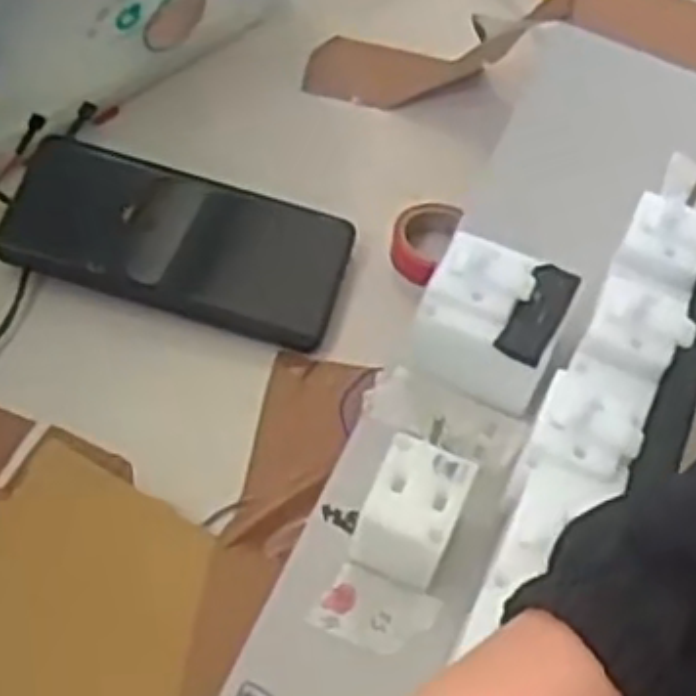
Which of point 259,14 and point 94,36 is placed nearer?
point 94,36

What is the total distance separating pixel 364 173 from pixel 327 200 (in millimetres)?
32

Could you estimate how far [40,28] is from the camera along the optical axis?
536 mm

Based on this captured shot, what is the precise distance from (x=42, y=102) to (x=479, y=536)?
32.5 centimetres

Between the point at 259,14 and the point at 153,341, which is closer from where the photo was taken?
the point at 153,341

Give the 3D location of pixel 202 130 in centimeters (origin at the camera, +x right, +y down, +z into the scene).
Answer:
(-7.8, -11.6, 60.1)

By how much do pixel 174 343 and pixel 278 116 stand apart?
157 millimetres

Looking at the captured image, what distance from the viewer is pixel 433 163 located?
0.604 meters

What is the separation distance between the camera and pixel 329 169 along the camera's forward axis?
60.0cm

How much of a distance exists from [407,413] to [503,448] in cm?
3.9

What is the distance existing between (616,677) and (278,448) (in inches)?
10.31

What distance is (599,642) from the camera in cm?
28.2

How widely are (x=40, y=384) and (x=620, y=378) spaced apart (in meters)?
0.264

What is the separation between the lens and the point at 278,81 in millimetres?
643

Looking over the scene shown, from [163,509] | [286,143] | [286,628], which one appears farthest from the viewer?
[286,143]

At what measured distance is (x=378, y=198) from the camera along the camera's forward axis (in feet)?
1.956

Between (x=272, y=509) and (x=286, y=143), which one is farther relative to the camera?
(x=286, y=143)

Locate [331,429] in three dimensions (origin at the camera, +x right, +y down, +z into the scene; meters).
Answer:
(-0.008, 0.037, 0.525)

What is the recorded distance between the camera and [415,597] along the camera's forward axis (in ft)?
1.330

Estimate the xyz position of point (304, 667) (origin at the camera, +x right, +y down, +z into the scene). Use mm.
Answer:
(-15, 109, 388)

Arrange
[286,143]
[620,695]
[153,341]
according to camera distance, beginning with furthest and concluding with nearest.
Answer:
[286,143] > [153,341] > [620,695]

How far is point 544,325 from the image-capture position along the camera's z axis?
16.78 inches

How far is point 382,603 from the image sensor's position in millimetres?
404
